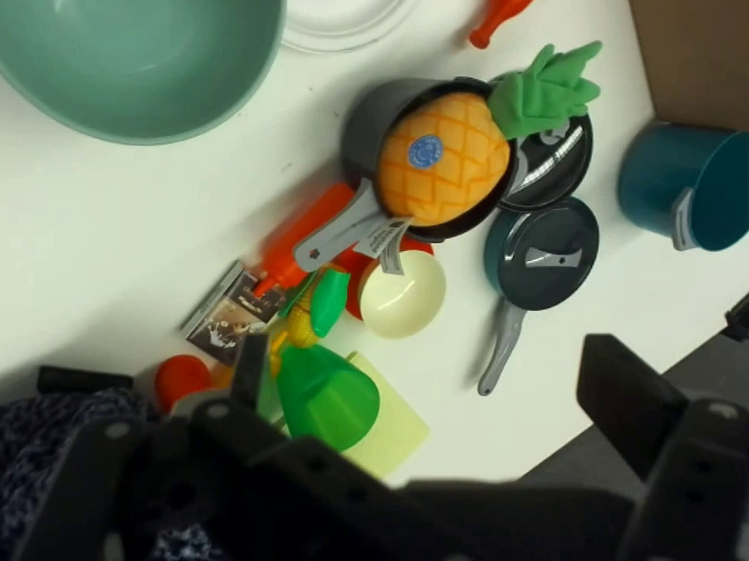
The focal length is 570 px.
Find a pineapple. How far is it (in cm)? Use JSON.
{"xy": [446, 149], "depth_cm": 37.4}
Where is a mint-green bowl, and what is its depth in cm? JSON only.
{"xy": [141, 67], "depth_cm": 37.8}
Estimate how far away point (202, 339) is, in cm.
45.8
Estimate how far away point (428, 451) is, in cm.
60.4
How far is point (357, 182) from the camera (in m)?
0.448
